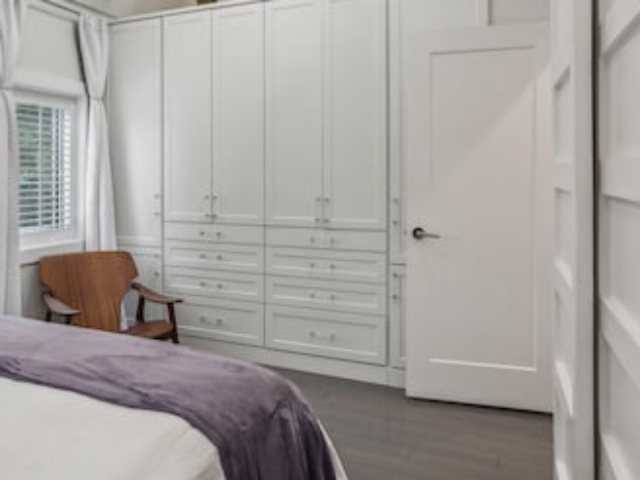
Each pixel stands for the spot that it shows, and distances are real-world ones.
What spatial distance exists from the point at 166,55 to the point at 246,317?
2103 millimetres

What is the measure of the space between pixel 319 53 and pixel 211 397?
9.31 ft

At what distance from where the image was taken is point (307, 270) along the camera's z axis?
4.20m

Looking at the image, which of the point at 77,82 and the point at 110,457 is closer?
the point at 110,457

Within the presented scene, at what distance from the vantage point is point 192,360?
6.89 ft

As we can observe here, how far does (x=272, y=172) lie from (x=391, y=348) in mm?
1419

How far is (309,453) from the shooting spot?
78.8 inches

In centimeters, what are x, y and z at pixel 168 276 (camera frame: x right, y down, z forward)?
(-121, 28, 455)

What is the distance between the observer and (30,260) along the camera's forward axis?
3.84 m

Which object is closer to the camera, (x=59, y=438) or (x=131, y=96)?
(x=59, y=438)

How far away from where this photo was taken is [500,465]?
3.09 m

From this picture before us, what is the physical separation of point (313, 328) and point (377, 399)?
0.66 m

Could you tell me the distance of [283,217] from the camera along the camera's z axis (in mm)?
4200

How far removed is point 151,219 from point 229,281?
32.9 inches

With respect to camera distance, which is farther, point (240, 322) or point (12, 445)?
point (240, 322)

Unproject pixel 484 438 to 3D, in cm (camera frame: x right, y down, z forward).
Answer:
(81, 101, 337)

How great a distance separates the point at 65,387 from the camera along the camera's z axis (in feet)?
6.00

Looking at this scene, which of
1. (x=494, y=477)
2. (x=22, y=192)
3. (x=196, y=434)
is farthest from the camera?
(x=22, y=192)

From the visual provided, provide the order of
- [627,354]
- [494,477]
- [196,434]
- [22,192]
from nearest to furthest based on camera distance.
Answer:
[627,354], [196,434], [494,477], [22,192]

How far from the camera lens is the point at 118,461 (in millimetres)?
1399

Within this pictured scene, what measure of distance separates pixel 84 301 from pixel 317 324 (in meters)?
1.62

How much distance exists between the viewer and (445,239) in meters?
3.75

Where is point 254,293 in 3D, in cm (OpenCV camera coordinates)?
(-50, 39, 434)
